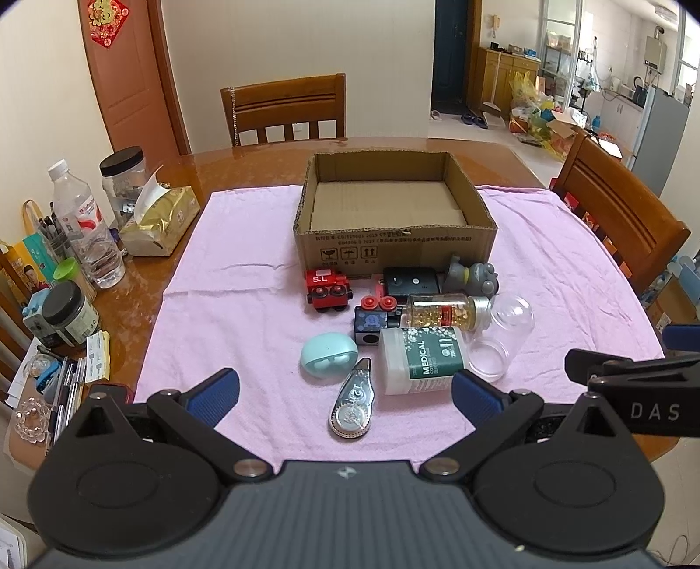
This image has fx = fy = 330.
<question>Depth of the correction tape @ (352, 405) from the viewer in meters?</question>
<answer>0.300</answer>
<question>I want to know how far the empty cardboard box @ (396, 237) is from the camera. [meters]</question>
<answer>0.373</answer>
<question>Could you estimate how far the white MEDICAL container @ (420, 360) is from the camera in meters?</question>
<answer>0.293</answer>
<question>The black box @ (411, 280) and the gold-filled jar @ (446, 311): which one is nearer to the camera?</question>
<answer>gold-filled jar</answer>
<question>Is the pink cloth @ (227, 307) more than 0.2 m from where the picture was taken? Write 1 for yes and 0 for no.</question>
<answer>1</answer>
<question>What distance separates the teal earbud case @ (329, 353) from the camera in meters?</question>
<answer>0.323</answer>
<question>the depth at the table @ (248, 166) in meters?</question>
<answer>0.664</answer>
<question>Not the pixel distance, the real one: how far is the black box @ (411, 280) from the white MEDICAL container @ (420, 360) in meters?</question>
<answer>0.126</answer>
